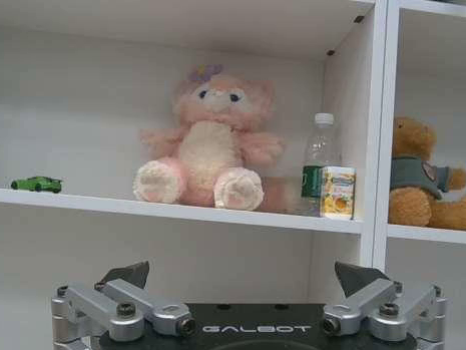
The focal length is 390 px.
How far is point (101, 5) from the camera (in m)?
0.661
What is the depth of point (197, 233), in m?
0.788
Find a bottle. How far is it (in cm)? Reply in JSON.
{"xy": [321, 150], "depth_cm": 66.8}
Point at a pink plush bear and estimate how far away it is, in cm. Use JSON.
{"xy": [220, 108], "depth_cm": 68.7}
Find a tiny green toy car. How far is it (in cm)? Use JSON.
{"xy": [35, 184], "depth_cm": 59.0}
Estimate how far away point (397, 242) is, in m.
0.814
